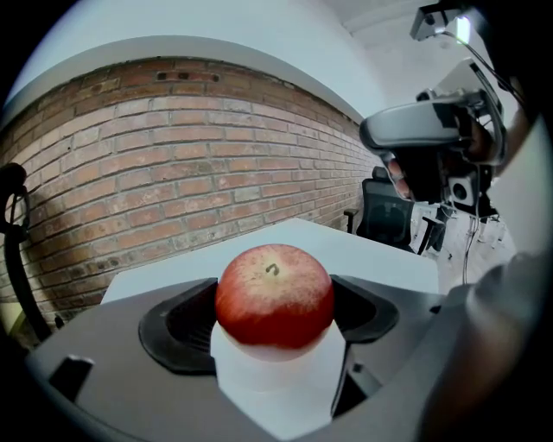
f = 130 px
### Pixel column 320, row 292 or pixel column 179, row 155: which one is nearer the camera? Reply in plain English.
The closer one is pixel column 320, row 292.

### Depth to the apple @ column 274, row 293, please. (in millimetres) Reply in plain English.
The camera is 56 mm from the apple @ column 274, row 293.

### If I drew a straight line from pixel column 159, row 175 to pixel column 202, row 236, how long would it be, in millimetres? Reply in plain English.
I'd say 231 mm.

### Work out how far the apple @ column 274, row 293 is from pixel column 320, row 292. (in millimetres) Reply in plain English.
Roughly 25 mm.

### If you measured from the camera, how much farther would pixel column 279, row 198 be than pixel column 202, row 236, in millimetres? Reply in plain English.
167 mm, approximately.

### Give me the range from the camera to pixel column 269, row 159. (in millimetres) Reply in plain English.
498 mm, roughly.

